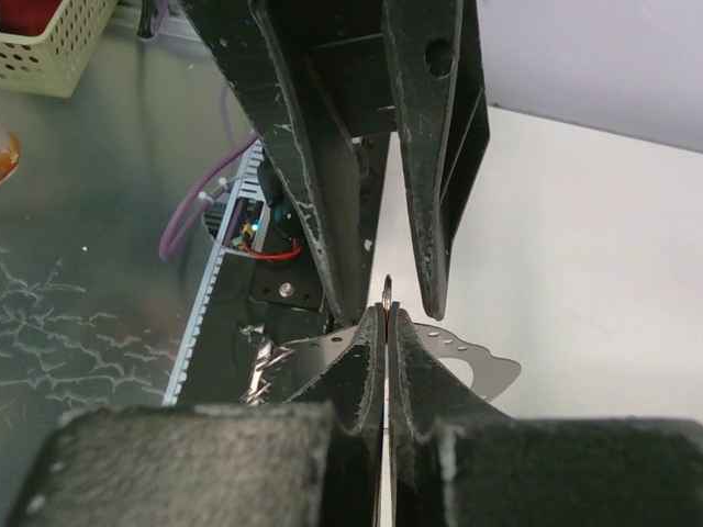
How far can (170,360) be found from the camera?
440 millimetres

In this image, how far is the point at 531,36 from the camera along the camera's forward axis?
61.7 centimetres

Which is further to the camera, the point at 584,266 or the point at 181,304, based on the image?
the point at 584,266

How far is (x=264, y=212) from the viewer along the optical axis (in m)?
0.525

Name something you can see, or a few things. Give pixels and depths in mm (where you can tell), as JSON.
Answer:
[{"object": "pale basket", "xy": [36, 49], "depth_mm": 507}, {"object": "ring", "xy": [388, 290]}]

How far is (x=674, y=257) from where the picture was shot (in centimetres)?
56.1

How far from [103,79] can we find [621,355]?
68.0 cm

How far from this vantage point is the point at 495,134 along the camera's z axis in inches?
24.68

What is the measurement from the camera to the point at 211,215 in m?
0.519

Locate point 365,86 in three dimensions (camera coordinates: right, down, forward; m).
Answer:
(0.005, -0.062, 0.165)

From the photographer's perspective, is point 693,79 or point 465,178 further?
point 693,79

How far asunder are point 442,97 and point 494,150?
0.526 metres

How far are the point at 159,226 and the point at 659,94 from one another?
0.700 metres

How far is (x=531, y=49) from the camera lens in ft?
2.078

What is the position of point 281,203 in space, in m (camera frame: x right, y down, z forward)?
(-0.065, -0.056, 0.455)

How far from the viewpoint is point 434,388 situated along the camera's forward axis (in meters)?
0.084

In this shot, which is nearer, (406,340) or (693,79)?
(406,340)

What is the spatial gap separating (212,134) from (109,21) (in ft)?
0.770
